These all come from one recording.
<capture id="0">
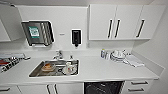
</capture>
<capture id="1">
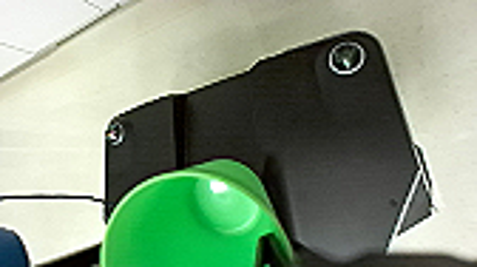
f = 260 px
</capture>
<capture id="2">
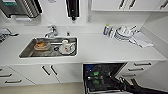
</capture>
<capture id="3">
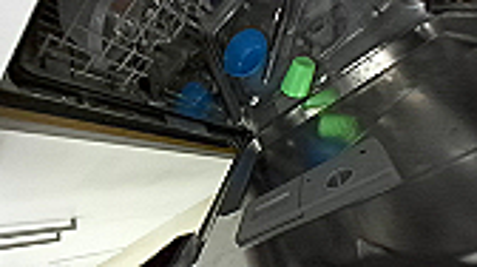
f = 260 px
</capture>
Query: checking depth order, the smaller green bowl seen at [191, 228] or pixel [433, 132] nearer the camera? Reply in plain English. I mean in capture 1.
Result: The nearer to the camera, of the smaller green bowl seen at [191, 228] and pixel [433, 132], is the smaller green bowl seen at [191, 228].
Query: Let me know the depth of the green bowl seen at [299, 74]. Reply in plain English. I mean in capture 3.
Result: The distance from the camera to the green bowl seen at [299, 74] is 59.9 cm.
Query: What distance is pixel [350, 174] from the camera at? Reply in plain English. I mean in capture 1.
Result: Pixel [350, 174] has a depth from the camera of 39.0 cm.
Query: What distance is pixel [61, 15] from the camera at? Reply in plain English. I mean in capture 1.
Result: The camera sees pixel [61, 15] at a depth of 96.4 cm.
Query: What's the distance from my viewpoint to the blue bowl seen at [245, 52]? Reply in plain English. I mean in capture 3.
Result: The blue bowl seen at [245, 52] has a depth from the camera of 84.1 cm.
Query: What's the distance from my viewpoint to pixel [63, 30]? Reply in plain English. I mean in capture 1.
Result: Pixel [63, 30] sits 104.7 cm from the camera.
